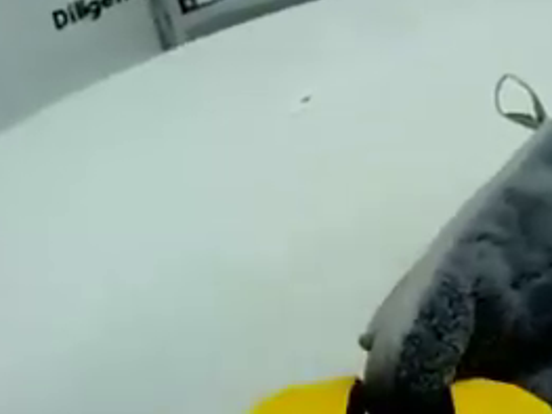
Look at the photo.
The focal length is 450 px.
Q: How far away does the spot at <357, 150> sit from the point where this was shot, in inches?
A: 12.2
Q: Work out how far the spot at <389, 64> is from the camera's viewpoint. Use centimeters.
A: 45.3
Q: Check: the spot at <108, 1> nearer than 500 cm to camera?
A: yes
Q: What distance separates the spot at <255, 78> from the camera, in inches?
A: 21.2
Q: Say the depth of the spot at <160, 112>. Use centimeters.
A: 54.0
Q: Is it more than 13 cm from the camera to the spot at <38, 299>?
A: yes
